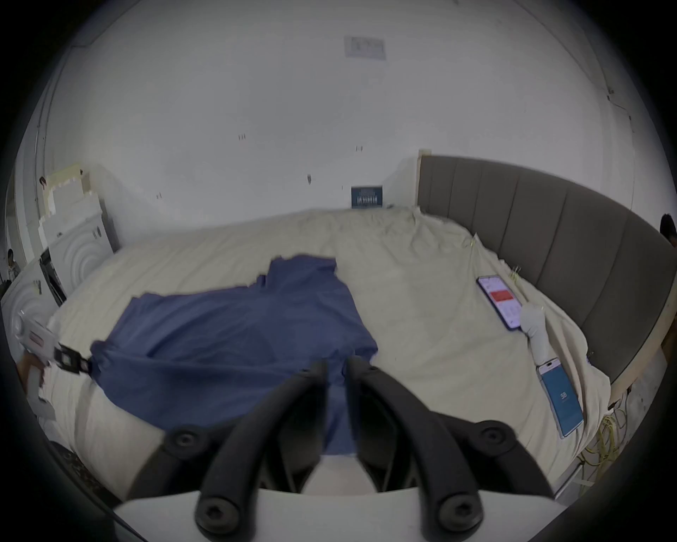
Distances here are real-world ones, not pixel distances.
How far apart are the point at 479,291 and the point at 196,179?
53.39 inches

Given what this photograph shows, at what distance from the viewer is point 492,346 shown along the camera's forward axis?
268 mm

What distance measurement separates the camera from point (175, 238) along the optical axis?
0.86 m

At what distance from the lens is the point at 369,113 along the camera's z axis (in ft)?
2.70

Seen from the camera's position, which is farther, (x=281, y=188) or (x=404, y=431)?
(x=281, y=188)

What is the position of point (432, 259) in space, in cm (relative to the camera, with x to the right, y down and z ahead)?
(25.4, -3.4, 50.8)

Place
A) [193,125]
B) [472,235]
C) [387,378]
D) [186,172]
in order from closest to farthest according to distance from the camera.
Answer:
1. [387,378]
2. [472,235]
3. [193,125]
4. [186,172]

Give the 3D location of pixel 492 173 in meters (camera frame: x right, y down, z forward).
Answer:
(0.460, -0.293, 0.436)

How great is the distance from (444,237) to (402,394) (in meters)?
0.65

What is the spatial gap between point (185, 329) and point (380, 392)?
42.4cm

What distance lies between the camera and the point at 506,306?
329 millimetres

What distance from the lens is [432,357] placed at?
27.5cm

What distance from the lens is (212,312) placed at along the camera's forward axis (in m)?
0.36

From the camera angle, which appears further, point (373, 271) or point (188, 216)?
point (188, 216)

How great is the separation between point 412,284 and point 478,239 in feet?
1.10

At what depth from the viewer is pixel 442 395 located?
0.724ft

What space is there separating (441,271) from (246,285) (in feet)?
1.58

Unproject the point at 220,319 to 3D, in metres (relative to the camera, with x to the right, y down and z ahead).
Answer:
(-0.242, 0.097, 0.358)

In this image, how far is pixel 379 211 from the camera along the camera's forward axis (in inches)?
37.35

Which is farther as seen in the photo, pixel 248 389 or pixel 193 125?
pixel 193 125

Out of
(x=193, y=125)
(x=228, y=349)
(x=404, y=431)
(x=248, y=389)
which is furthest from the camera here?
(x=193, y=125)

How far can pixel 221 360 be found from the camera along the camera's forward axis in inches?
10.90

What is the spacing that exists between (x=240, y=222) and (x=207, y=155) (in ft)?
1.45
